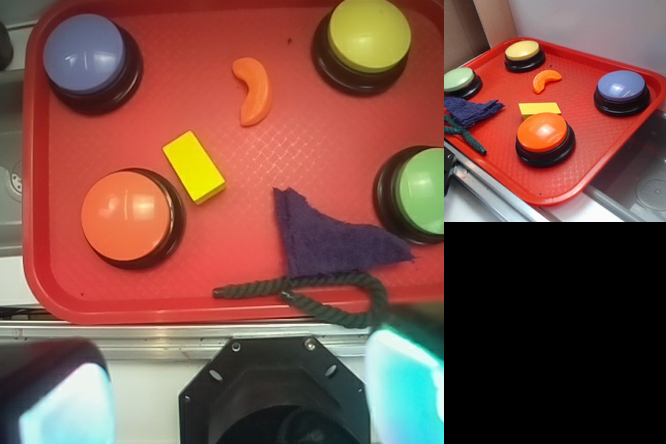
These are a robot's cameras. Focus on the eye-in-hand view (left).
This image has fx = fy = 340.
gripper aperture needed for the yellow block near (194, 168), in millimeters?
32 mm.
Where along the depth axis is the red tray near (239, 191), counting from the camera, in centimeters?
30.6 cm.
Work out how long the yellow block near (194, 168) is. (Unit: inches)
2.4 in.
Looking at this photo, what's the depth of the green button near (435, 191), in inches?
10.9 in.
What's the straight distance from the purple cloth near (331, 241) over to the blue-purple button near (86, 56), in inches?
10.4 in.
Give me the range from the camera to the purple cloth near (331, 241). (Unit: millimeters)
291 mm.
